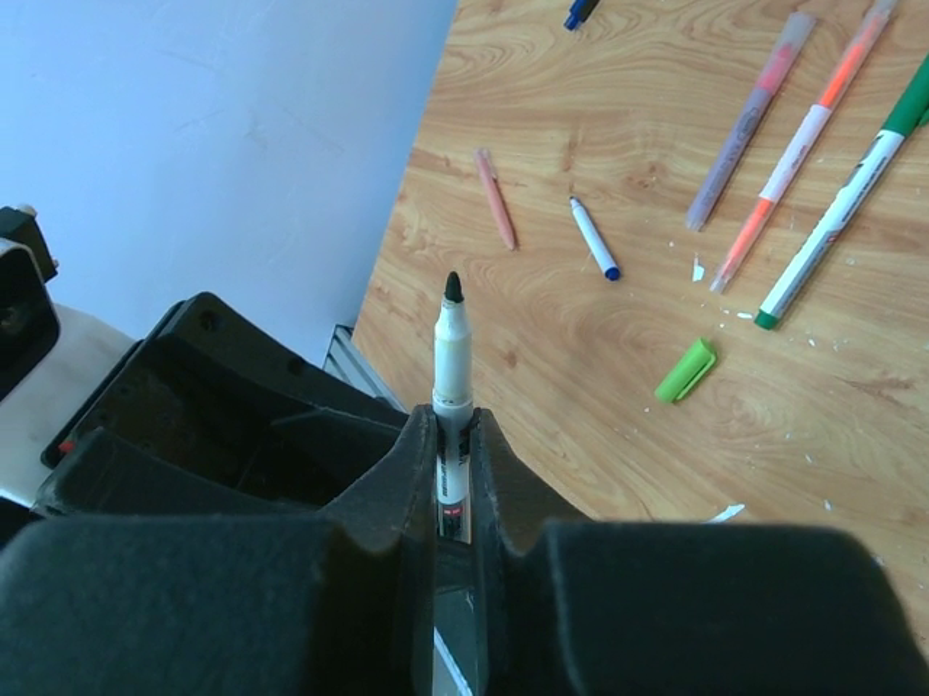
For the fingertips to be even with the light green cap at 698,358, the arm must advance one hundred ten millimetres.
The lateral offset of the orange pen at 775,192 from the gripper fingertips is one hundred sixty-eight millimetres to the right.
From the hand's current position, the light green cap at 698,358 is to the right.
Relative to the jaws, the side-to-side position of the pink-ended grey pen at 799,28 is one hundred eighty-three millimetres to the right.
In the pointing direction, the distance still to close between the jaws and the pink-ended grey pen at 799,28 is two hundred thirty-four millimetres.
